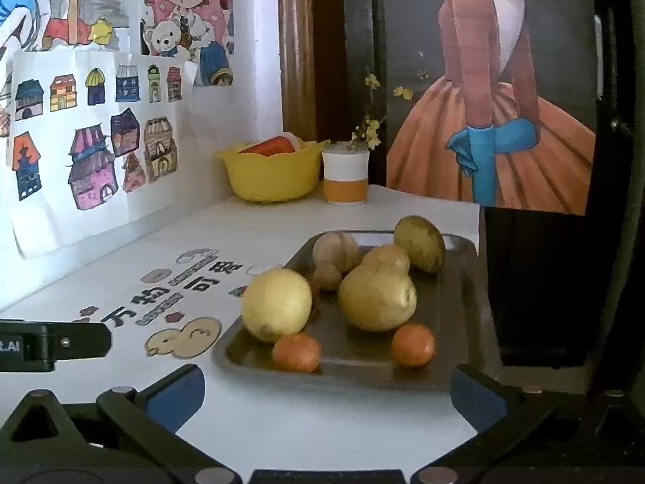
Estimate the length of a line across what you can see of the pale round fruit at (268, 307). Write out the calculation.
Actual size ≈ 5.8 cm
Edges: (241, 319), (310, 290)
Apparent size = √((310 − 241)² + (319 − 290)²) = 75 px
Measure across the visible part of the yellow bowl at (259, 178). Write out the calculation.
Actual size ≈ 16.9 cm
Edges: (228, 175), (319, 170)
Apparent size = √((319 − 228)² + (175 − 170)²) = 91 px
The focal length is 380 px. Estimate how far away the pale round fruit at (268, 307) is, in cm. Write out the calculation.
Distance from the camera = focal length × actual size ÷ apparent size = 380 × 5.8 ÷ 75 = 29.4 cm
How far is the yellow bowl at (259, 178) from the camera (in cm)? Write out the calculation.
Distance from the camera = focal length × actual size ÷ apparent size = 380 × 16.9 ÷ 91 = 70.6 cm
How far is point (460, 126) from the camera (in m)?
0.900
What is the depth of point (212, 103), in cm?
66.0
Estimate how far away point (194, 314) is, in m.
0.348
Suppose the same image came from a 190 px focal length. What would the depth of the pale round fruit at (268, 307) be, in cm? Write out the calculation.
Distance from the camera = focal length × actual size ÷ apparent size = 190 × 5.8 ÷ 75 = 14.7 cm
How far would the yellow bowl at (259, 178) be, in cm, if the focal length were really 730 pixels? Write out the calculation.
Distance from the camera = focal length × actual size ÷ apparent size = 730 × 16.9 ÷ 91 = 135.6 cm
